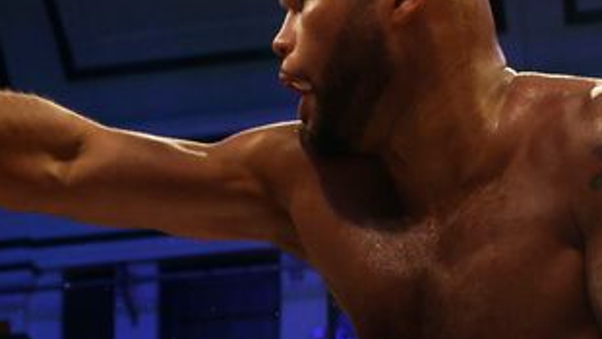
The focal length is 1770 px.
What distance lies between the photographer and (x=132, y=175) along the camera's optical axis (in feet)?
7.11

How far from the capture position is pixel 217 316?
25.6 feet

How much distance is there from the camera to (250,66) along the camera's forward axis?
7.96 meters

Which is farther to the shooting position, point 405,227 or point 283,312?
point 283,312

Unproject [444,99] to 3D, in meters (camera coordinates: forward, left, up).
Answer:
(2.14, -0.17, 0.08)

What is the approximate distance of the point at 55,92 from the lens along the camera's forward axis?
8124mm

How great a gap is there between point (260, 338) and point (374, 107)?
18.4 feet

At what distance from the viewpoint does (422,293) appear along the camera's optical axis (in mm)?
2074

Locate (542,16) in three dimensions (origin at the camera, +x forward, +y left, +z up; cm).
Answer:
(769, -103, 65)

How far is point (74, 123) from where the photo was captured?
7.15 ft

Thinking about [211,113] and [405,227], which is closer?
[405,227]

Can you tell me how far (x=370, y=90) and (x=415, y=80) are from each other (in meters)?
0.06

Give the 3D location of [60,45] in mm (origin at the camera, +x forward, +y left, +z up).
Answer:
(8053, 1094, 567)

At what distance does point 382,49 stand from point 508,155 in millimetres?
194

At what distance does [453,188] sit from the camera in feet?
6.95

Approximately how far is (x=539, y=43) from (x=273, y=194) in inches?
220

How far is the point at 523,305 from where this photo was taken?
1.99 m

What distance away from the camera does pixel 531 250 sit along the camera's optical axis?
79.2 inches

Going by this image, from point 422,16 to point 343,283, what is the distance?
33 centimetres

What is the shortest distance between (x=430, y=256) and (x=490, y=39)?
30cm
